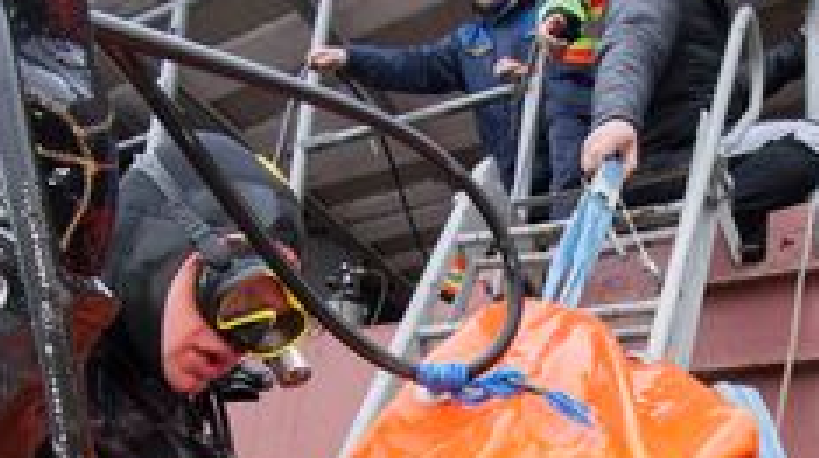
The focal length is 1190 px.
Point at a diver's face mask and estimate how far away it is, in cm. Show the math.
Position in the image: (250, 302)
Edges: (208, 260), (292, 347)
Size in pixels = sqrt((292 - 208)^2 + (347 - 260)^2) = 121 px
Real size ≈ 15.0 cm
Depth = focal length * real size / size in pixels = 1190 * 15.0 / 121 = 147.5 cm
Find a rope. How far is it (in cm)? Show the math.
Position in the image: (498, 389)
Edges: (418, 372), (589, 407)
Size in pixels = sqrt((589 - 418)^2 + (407 - 372)^2) = 175 px
Real size ≈ 21.4 cm
Depth = focal length * real size / size in pixels = 1190 * 21.4 / 175 = 145.5 cm
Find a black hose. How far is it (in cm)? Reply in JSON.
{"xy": [36, 281], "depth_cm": 115.1}
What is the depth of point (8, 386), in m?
1.26
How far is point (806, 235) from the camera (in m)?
2.25
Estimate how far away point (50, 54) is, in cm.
122.4
